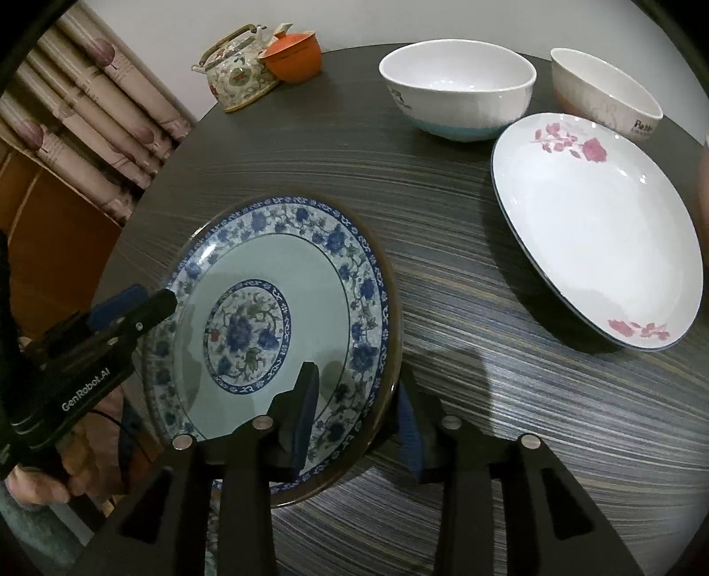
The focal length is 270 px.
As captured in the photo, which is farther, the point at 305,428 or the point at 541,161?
the point at 541,161

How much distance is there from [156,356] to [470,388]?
0.681ft

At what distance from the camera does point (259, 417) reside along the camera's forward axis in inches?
3.19

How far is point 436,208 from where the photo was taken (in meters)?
0.156

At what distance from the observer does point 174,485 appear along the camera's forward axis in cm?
4.7

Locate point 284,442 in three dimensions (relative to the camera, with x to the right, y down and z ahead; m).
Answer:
(-0.021, 0.043, 0.073)

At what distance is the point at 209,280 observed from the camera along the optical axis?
0.588 ft

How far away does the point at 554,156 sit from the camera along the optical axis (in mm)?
134

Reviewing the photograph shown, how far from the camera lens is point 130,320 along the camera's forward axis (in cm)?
11.2

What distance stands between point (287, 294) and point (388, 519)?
0.137 metres

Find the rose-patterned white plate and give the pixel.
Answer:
(594,231)

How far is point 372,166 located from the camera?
0.185m

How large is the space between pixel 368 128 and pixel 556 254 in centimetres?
17.9

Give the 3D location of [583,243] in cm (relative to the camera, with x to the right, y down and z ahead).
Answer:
(13.3, -3.3, 11.6)

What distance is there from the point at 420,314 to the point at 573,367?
8.8 centimetres

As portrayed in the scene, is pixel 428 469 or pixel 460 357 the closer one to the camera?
pixel 428 469

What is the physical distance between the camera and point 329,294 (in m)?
0.145

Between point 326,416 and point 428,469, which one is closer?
point 428,469
